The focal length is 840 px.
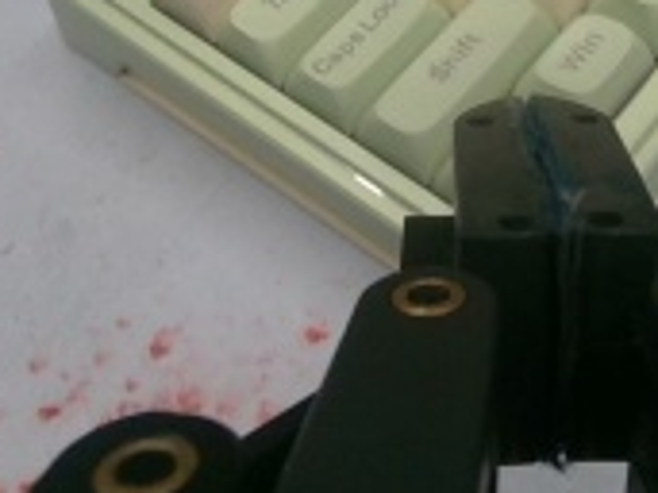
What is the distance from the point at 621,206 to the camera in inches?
3.41

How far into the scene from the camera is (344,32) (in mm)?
161

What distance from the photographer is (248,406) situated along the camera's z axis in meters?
0.17

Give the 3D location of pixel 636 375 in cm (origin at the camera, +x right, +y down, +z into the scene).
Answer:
(3.2, 1.4, 8.3)

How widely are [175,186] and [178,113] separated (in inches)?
0.69

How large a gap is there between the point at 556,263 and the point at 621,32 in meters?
0.08

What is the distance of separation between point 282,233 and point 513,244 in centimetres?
10.1

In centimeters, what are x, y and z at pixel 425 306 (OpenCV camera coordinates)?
(0.9, 0.6, 7.8)

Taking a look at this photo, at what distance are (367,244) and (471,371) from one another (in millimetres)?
103

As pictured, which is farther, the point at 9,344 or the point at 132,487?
the point at 9,344

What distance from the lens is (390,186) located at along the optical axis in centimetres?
15.0

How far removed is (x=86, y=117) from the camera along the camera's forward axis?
21.2 cm

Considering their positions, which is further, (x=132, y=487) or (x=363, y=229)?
(x=363, y=229)

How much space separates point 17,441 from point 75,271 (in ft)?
0.12

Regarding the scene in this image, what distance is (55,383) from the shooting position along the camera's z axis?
180 millimetres

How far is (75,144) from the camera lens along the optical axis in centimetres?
20.9

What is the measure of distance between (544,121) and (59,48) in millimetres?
155

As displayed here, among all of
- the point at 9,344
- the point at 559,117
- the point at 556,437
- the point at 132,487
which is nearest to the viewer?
the point at 132,487

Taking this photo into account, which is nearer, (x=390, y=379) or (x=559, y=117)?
(x=390, y=379)

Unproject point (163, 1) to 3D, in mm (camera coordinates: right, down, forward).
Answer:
(-33, -50, 179)

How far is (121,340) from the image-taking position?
0.592ft

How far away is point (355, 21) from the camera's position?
0.16 metres

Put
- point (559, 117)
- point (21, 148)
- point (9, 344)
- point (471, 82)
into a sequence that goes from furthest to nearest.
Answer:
point (21, 148) > point (9, 344) > point (471, 82) > point (559, 117)
